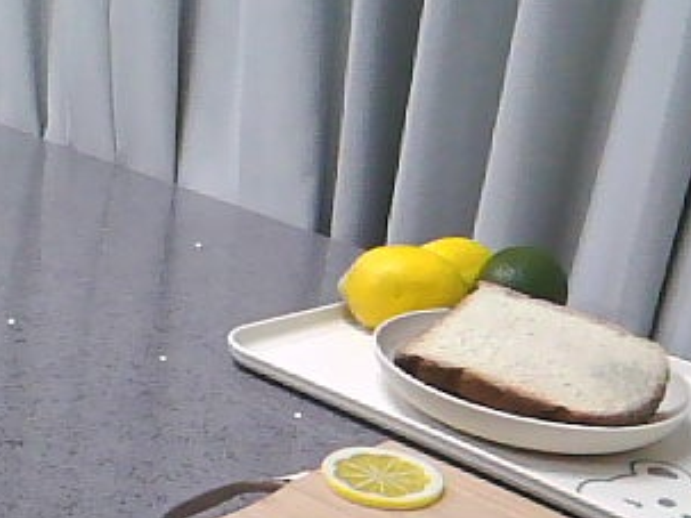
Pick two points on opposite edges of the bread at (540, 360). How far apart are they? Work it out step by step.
Actual span ≈ 13.5 cm
Edges: (434, 326), (659, 399)
Apparent span = √((659 - 434)² + (399 - 326)²) = 237 px
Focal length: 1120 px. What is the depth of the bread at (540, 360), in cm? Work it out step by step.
Distance = focal length × actual span / apparent span = 1120 × 13.5 / 237 = 63.8 cm
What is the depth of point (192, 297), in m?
0.815
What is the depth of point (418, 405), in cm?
63.4
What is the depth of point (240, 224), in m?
1.041
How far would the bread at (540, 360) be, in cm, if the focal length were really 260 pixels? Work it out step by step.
Distance = focal length × actual span / apparent span = 260 × 13.5 / 237 = 14.8 cm
